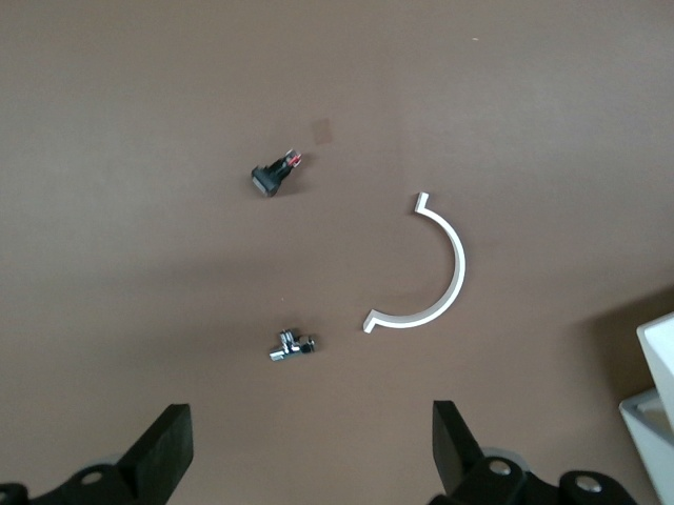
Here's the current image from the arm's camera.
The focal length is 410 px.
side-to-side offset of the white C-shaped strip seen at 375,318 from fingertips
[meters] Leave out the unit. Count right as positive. +0.056
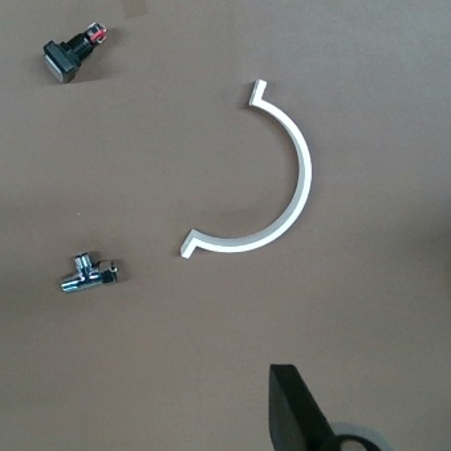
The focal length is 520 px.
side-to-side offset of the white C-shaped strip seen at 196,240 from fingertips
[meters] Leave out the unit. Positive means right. +0.055
